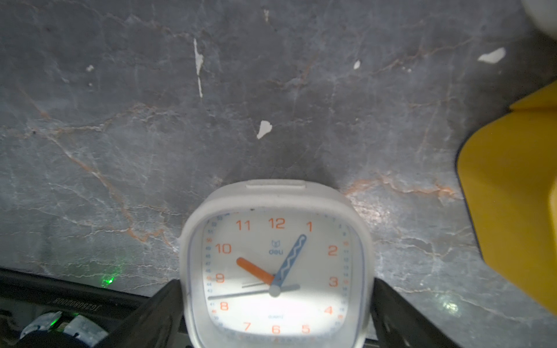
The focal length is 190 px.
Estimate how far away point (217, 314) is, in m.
0.096
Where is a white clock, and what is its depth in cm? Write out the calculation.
Location: (276, 265)
Opposite edges: (179, 263), (373, 263)
Size in the image = 373 - 179 = 194 px
Actual size ≈ 8.5 cm
Distance = focal length · actual size / size in the image = 190 · 8.5 / 194 = 8.3 cm
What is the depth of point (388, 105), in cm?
10.1
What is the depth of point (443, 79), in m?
0.096
